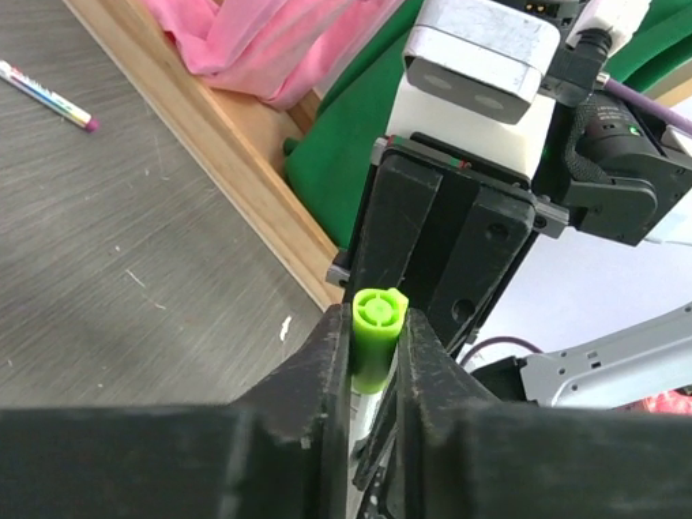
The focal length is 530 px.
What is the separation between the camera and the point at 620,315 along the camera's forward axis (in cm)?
75.8

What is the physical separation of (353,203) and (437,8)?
14.33 inches

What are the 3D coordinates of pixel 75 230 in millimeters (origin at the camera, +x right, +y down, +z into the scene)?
(-182, -19, 369)

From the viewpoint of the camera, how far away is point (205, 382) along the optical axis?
1.296 ft

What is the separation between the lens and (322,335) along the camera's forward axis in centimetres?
11.8

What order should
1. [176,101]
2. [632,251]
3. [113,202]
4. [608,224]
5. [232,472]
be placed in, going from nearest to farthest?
[232,472] < [608,224] < [113,202] < [176,101] < [632,251]

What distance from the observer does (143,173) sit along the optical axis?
445mm

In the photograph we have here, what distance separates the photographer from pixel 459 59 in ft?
0.500

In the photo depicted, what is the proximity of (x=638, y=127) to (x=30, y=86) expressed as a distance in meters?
0.398

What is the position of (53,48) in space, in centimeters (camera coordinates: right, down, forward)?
(-23.1, -16.7, 43.2)

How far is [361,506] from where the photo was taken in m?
0.463

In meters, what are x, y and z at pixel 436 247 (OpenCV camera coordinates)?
(0.035, -0.005, 0.204)

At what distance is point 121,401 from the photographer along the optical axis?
1.116ft

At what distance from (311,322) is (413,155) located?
0.355m

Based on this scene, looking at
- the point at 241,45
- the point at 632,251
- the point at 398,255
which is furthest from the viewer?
the point at 632,251

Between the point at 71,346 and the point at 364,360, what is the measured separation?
0.865 ft

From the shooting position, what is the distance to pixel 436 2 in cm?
15.3

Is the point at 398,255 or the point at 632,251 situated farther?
the point at 632,251

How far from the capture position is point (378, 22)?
619 millimetres

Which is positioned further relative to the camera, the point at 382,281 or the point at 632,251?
the point at 632,251

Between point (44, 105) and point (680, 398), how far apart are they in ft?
2.764

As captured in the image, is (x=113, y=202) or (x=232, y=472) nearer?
(x=232, y=472)

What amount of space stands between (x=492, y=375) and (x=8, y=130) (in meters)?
0.438
